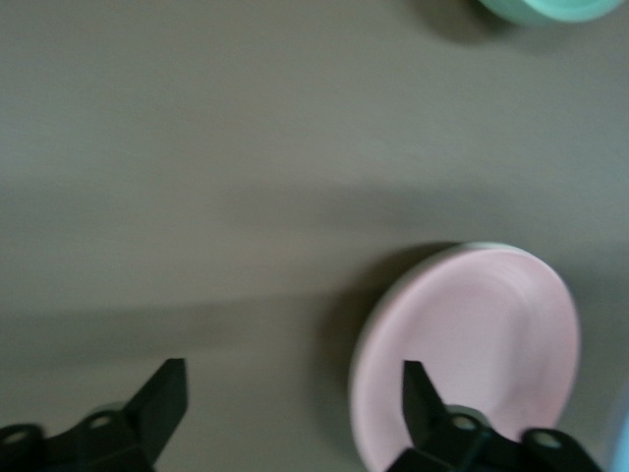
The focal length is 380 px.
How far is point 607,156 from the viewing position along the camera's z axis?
1.046ft

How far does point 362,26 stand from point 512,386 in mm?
298

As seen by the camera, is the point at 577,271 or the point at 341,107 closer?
the point at 341,107

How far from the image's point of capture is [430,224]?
0.283 meters

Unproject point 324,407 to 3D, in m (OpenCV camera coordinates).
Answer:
(0.005, 0.125, 0.283)

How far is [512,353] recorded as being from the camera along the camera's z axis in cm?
30.5

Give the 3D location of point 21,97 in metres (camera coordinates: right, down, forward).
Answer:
(-0.158, -0.076, 0.201)

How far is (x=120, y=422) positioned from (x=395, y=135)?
22.8 centimetres

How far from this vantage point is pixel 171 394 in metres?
0.139

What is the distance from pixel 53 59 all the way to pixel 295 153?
141 mm

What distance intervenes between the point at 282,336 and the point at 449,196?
159mm

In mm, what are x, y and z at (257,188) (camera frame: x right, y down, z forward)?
(-39, -33, 244)

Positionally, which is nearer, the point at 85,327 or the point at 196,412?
the point at 85,327

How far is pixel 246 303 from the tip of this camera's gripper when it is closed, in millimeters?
99

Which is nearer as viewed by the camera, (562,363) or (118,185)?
(118,185)

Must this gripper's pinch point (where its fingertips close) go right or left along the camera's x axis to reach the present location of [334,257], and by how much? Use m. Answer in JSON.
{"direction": "right", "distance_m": 0.022}

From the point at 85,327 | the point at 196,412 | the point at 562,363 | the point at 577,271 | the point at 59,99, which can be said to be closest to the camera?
the point at 59,99

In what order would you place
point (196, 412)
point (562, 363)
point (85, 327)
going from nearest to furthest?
point (85, 327) < point (196, 412) < point (562, 363)

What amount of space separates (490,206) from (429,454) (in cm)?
24.4

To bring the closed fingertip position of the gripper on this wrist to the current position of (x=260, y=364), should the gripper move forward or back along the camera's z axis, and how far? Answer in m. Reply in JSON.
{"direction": "forward", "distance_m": 0.099}

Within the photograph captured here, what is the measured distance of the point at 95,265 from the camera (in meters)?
0.224

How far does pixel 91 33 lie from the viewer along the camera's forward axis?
206 millimetres

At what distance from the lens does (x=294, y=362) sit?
270 millimetres

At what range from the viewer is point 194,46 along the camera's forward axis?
8.68 inches

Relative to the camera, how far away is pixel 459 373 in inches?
11.70

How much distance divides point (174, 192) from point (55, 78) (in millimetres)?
85

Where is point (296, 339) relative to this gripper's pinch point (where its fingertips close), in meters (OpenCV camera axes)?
(-0.005, 0.008, 0.103)
